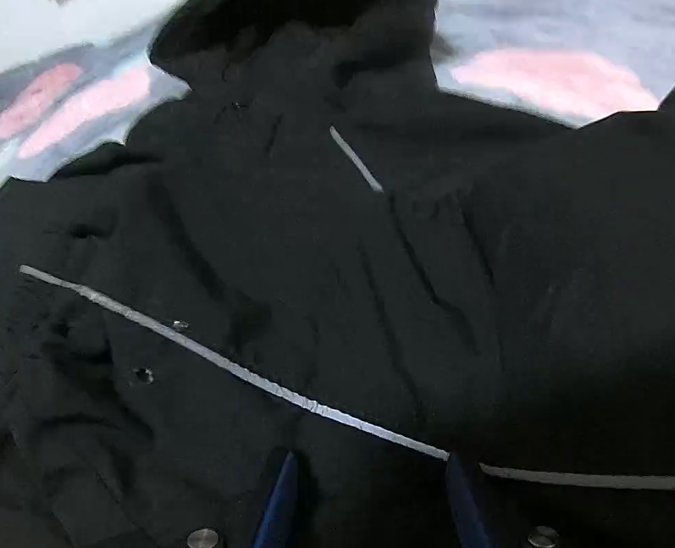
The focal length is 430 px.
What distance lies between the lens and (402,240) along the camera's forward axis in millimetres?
172

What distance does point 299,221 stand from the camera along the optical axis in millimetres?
191

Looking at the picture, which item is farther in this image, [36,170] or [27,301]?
[36,170]

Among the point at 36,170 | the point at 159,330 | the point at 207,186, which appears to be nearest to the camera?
the point at 159,330

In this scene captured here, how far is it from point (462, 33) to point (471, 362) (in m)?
0.386

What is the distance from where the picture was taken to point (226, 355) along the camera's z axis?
0.512 feet

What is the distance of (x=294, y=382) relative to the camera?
144 millimetres

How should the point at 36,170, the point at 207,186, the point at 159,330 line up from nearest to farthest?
the point at 159,330, the point at 207,186, the point at 36,170

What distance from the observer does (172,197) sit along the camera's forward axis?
21.8cm

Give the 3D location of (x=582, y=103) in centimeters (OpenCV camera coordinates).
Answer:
(17.1, -13.4, 25.4)

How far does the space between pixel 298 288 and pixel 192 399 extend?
0.060 metres

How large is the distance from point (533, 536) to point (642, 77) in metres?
0.387

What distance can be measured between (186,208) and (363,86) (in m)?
0.125

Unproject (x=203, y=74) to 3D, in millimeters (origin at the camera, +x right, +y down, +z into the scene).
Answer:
(-118, -179, 330)

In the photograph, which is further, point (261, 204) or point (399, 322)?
point (261, 204)

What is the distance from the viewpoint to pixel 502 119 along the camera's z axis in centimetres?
20.0

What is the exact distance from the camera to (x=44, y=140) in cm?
56.9

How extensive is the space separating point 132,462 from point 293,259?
10.7cm

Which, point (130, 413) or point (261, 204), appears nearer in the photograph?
point (130, 413)

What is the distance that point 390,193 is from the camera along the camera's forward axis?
0.625 ft

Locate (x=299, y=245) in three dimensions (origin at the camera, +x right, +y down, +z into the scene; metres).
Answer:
(-0.017, -0.013, 0.183)

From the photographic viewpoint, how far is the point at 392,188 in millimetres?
195

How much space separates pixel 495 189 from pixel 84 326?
200 mm
